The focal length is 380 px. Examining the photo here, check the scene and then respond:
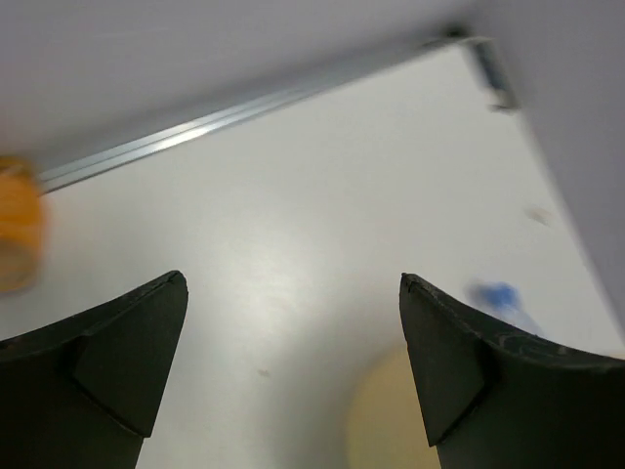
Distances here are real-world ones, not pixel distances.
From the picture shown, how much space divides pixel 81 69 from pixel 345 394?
37.5 centimetres

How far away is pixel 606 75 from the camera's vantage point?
17.96 inches

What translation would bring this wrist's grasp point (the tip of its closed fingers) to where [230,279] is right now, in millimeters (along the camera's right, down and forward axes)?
(-69, 25, 236)

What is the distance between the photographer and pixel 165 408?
35.4cm

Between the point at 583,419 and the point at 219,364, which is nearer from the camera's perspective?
the point at 583,419

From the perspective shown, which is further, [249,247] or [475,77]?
[475,77]

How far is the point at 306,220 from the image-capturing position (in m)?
0.417

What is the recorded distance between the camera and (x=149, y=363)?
0.114m

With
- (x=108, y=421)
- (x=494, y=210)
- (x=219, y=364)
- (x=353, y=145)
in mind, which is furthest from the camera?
(x=494, y=210)

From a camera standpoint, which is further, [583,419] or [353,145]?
[353,145]

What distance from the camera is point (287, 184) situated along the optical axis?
41.5cm

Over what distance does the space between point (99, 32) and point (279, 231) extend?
0.759 ft

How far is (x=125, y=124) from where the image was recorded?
36.2cm

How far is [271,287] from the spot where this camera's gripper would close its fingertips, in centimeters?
25.2

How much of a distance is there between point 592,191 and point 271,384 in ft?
1.638

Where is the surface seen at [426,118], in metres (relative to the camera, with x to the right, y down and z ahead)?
(0.152, -0.150, 0.480)

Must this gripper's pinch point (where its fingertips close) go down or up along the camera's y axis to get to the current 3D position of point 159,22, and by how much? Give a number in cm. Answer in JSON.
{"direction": "up", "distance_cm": 16.2}

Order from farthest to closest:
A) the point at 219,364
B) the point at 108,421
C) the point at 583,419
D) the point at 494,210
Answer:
the point at 494,210
the point at 219,364
the point at 108,421
the point at 583,419

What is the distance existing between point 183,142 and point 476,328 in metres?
0.361

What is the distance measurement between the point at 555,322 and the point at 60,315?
57.7cm

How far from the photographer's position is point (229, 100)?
15.90 inches

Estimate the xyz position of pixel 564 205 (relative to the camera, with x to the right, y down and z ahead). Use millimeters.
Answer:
(365, -46, 534)

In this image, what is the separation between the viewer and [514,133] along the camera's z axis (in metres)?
0.520

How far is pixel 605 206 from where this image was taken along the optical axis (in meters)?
0.517

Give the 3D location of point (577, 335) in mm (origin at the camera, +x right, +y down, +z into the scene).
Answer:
(370, 132, 514)

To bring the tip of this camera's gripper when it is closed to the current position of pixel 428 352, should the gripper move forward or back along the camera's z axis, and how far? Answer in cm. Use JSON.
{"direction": "back", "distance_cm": 3.5}

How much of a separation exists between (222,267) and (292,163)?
0.135m
